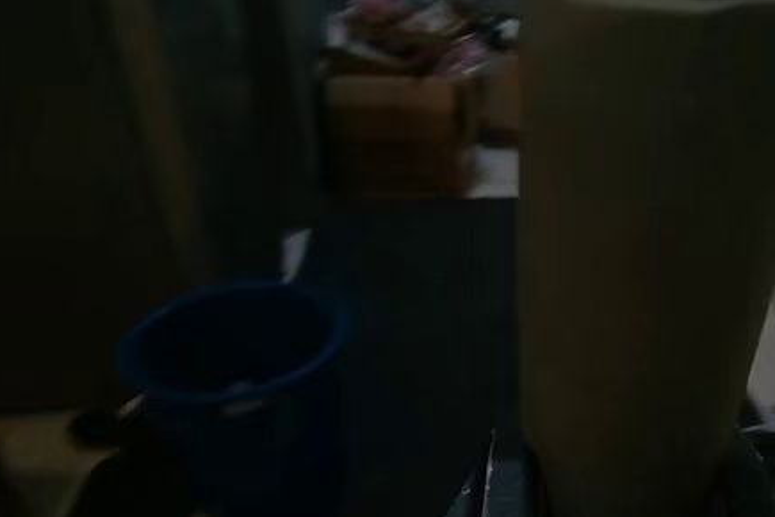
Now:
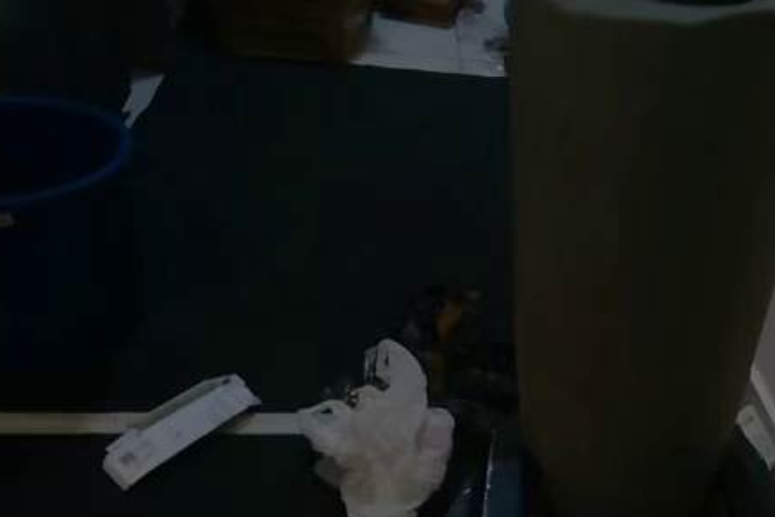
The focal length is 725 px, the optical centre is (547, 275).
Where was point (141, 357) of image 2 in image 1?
[356, 515]
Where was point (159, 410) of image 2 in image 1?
out of view
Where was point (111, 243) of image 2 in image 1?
[331, 409]
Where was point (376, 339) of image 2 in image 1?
hidden
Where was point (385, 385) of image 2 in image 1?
out of view
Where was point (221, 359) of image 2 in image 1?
[429, 510]
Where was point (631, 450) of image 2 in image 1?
on the gripper
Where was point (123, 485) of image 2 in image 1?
out of view
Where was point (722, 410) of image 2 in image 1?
on the gripper
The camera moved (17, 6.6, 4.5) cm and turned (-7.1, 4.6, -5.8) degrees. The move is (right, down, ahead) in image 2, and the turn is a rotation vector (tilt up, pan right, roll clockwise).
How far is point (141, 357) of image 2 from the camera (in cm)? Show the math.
Same point in image 1: (356, 515)
Lens distortion: small
With the camera's turn undone = (356, 515) rotated by (7.1, -4.6, 5.8) degrees = (280, 401)
Shift in x = 280 - 141 = 139 px
Pixels from centre = 280 - 547 = -267 px
Depth = (focal length * move right - pixels from centre * move ahead) / shift = (725 * 17 - (-267) * 4.5) / 139 = (12325 - (-1201.5)) / 139 = 13526.5 / 139 = 97.3 cm
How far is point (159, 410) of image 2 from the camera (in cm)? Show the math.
Same point in image 1: out of view, so can't triangulate
Depth by eye: about 88.3 cm
